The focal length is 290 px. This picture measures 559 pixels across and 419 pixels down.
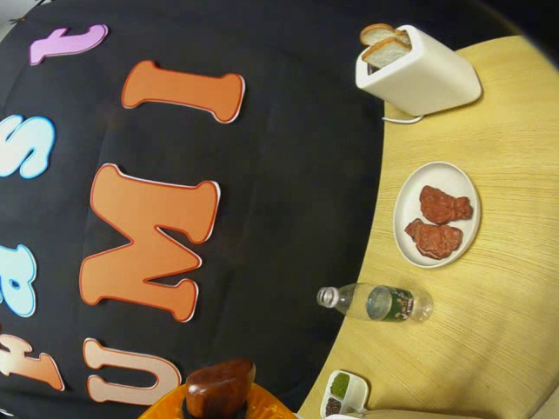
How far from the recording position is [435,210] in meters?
0.463

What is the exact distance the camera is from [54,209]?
51.7 cm

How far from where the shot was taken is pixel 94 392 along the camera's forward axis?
1.739 feet

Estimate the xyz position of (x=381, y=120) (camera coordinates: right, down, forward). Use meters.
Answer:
(0.307, -0.300, 0.746)

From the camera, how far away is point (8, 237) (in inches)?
18.64

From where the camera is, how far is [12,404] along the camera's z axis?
404mm

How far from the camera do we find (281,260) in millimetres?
667

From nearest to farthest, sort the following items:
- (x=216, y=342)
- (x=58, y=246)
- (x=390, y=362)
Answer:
(x=390, y=362) → (x=58, y=246) → (x=216, y=342)

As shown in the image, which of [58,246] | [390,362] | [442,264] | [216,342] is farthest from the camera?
[216,342]

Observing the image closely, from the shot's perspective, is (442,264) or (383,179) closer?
(442,264)

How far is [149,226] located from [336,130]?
542 millimetres

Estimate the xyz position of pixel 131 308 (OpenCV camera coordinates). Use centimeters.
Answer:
(-35.2, 26.6, 56.4)

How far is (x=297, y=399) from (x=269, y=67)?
1.125 meters

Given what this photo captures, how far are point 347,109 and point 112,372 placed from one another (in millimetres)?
1068

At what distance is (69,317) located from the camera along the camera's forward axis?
0.515 metres

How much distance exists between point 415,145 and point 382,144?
0.609ft

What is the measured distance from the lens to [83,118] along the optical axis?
0.537 metres

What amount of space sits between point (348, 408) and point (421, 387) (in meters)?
0.222

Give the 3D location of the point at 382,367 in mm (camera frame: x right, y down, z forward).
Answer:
(236, 346, 467)

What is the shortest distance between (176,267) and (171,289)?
6.5 cm

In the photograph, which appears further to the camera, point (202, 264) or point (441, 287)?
point (202, 264)

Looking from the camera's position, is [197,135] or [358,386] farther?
[197,135]

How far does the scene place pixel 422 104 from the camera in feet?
1.512
